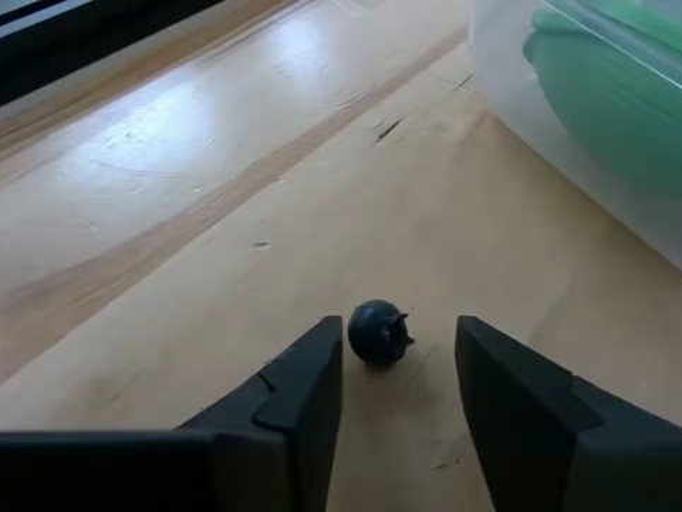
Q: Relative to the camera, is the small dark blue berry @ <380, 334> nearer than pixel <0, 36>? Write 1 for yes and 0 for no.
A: 1
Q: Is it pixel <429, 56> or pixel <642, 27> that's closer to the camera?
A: pixel <642, 27>
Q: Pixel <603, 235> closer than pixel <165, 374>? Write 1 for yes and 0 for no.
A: 0
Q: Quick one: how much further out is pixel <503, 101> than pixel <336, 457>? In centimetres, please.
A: 6.5 cm
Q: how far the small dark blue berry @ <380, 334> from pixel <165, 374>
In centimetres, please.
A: 5.3 cm
